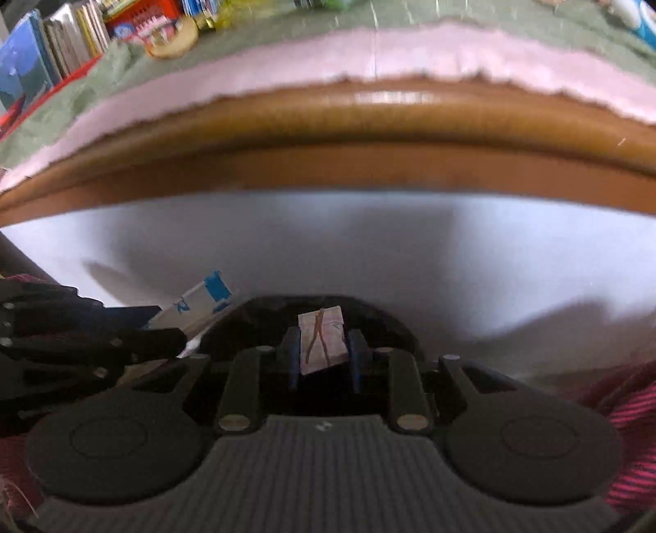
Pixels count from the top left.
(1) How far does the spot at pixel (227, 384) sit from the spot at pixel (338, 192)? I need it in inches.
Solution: 6.5 inches
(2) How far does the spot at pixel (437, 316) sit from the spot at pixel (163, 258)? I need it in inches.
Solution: 13.6 inches
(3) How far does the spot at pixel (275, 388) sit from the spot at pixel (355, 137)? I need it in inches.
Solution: 4.4 inches
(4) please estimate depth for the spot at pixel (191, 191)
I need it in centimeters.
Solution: 20.1 centimeters
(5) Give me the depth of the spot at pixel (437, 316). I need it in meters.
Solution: 0.352 meters
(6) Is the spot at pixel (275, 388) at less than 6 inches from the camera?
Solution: yes
